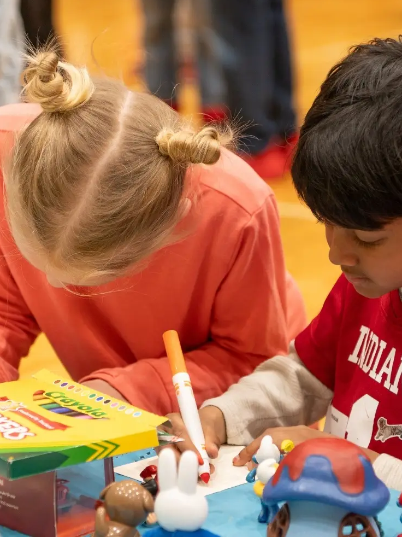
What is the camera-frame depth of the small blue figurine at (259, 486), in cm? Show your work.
Opposite edges: (266, 459), (265, 523)
Actual size parallel to the image plane ≈ 5.5 cm
Size in pixels = √((266 - 265)² + (523 - 459)²) = 64 px
Focal length ≈ 2950 px
Depth = focal length × actual size / size in pixels = 2950 × 5.5 / 64 = 253.5 cm
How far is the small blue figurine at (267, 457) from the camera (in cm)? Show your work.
Opposite edges: (289, 439), (254, 485)
Actual size parallel to the image plane ≈ 5.0 cm
Size in pixels = √((289 - 254)² + (485 - 439)²) = 58 px
Depth = focal length × actual size / size in pixels = 2950 × 5.0 / 58 = 254.3 cm
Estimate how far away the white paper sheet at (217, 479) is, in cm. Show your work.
Opposite edges: (114, 468), (243, 447)
Actual size parallel to the image plane ≈ 11.8 cm
Size in pixels = √((243 - 114)² + (468 - 447)²) = 131 px
Depth = focal length × actual size / size in pixels = 2950 × 11.8 / 131 = 265.7 cm
